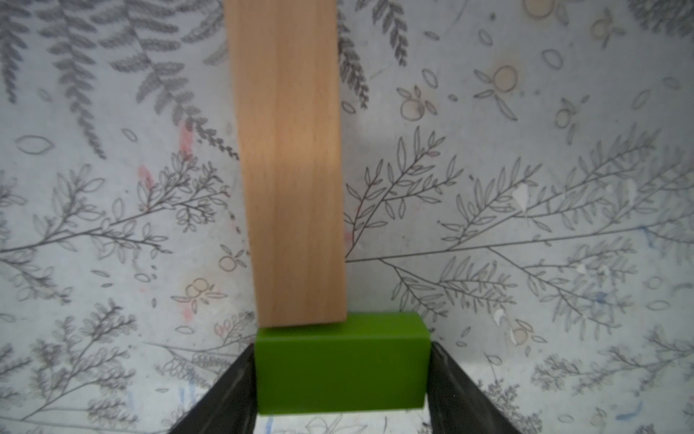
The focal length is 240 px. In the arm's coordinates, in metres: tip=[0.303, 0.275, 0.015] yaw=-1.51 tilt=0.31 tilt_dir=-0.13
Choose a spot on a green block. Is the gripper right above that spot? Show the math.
Green block: pixel (355, 365)
Where the gripper would land: (345, 355)
Offset right in the image: about 0.003 m
Offset up in the image: about 0.005 m, after correcting for the viewing angle (in raw pixels, the point is below the landing spot)
Image right, in the arm's axes = (cos(yaw), sin(yaw)) = (cos(-1.51), sin(-1.51)) = (0.061, -0.998)
Image up, in the arm's axes = (-sin(yaw), cos(yaw)) = (0.998, 0.061)
Move = offset right * image right + offset up * image up = 0.003 * (0.061, -0.998) + 0.005 * (0.998, 0.061) = (0.005, -0.003) m
Target = tip + move = (0.303, 0.275) + (0.005, -0.003) = (0.308, 0.272) m
Distance to move = sqrt(0.005^2 + (-0.003)^2) = 0.006 m
Lined up (within 0.02 m)? 0.006 < 0.02, so yes
